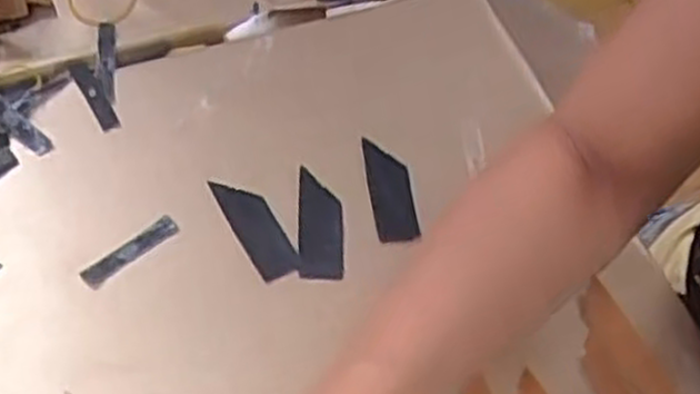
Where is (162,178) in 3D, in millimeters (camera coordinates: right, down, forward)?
(-99, -10, 470)

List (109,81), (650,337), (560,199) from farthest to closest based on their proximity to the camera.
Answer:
(109,81), (650,337), (560,199)

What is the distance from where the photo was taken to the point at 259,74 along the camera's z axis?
51.7 centimetres

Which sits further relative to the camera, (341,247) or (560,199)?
(341,247)

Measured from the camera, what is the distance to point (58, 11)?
52.3cm

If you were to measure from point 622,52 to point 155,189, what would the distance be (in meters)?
0.24

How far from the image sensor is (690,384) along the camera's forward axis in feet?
1.41

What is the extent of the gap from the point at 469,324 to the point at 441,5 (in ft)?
0.88

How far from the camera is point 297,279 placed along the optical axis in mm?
446

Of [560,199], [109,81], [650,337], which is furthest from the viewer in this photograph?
[109,81]

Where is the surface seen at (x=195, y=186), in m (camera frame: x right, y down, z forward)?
(-0.082, -0.006, 0.469)

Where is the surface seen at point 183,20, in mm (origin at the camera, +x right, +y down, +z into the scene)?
(-100, -106, 535)

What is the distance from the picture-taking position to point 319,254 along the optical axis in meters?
0.46

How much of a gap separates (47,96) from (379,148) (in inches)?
7.38

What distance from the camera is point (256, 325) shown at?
43.2 centimetres

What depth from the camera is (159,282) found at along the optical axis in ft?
1.44

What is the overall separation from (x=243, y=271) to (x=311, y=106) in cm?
11.0

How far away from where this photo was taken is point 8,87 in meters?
0.49

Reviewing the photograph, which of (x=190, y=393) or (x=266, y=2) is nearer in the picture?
(x=190, y=393)

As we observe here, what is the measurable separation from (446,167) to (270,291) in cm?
12.1

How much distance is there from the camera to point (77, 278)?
43.5cm

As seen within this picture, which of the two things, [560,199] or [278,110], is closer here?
[560,199]
